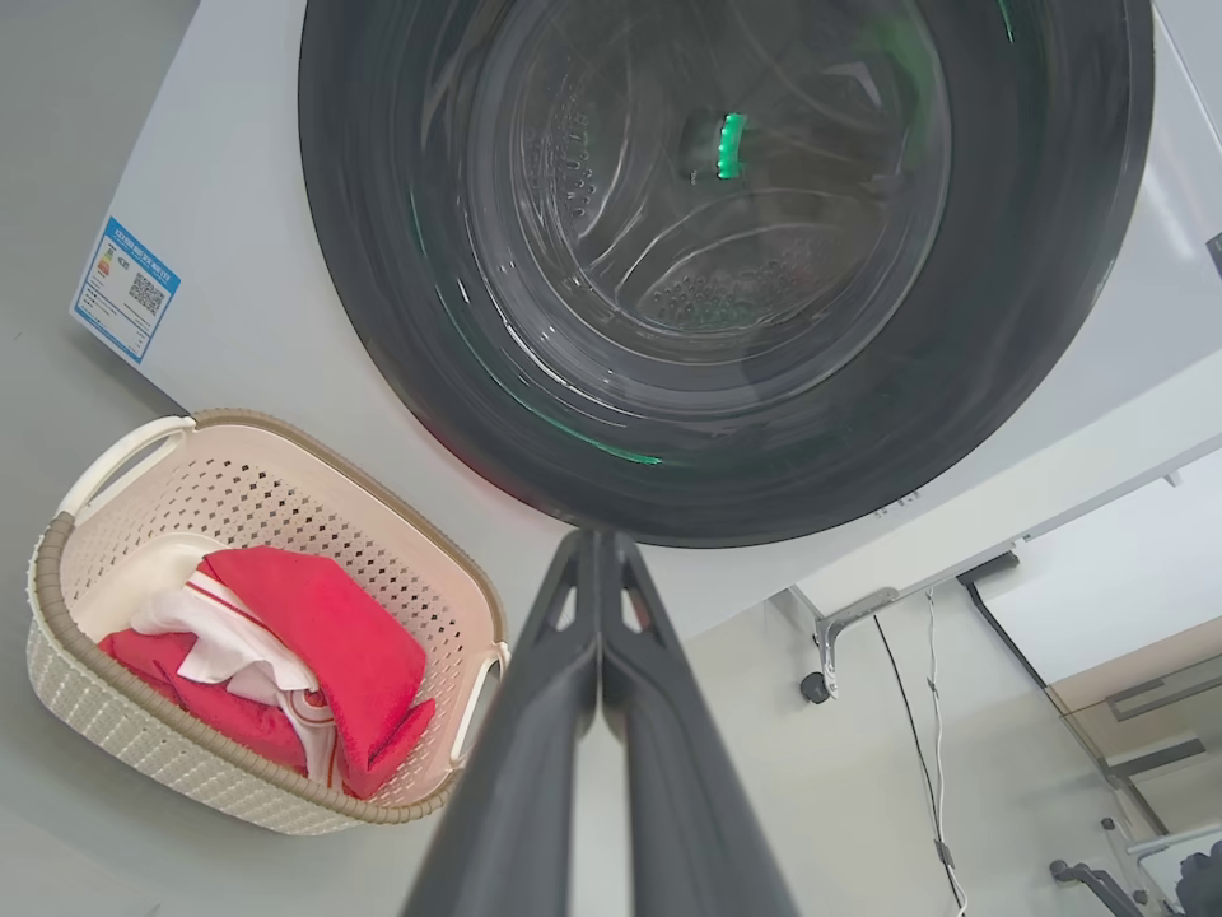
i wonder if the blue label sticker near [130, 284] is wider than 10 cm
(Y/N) N
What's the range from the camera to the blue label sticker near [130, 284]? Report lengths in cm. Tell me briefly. The blue label sticker near [130, 284] appears at a camera distance of 42.3 cm.
